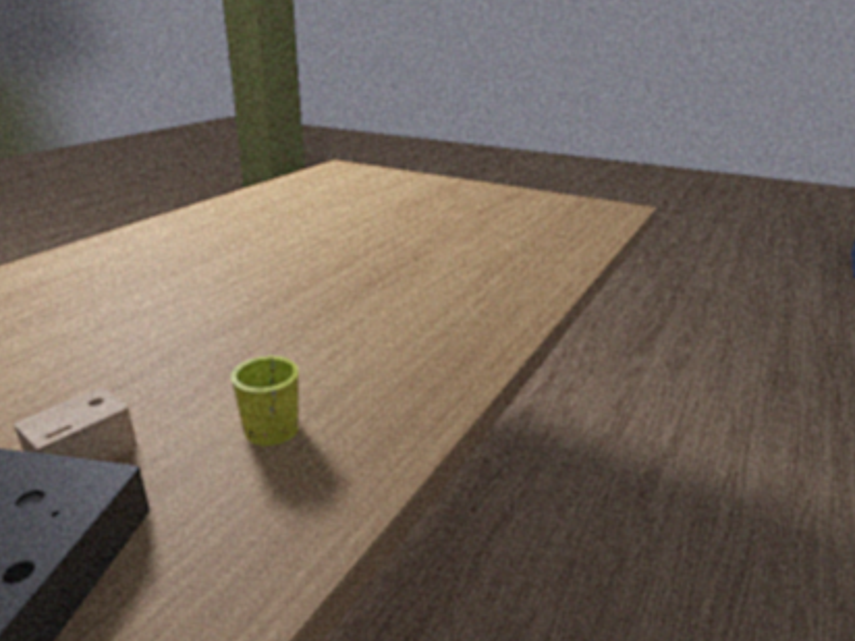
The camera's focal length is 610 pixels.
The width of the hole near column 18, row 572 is 16 mm.
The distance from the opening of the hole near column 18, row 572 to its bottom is 9 mm.
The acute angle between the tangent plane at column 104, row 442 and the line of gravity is 0°.
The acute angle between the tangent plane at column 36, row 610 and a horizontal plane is 89°.
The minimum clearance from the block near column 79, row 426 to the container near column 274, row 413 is 78 mm.
